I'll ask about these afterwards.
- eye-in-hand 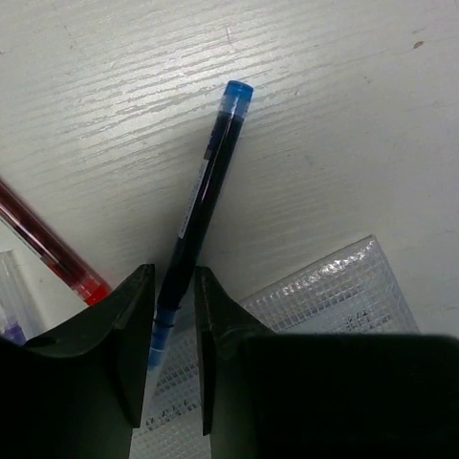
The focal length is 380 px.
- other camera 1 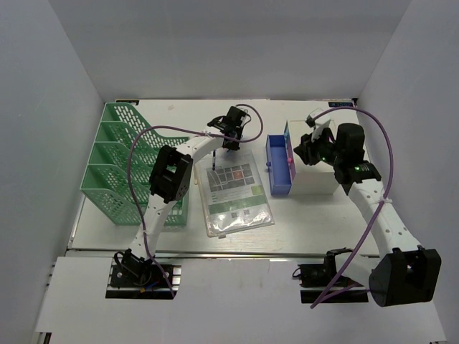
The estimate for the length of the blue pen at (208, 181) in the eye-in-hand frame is 4.7 in.
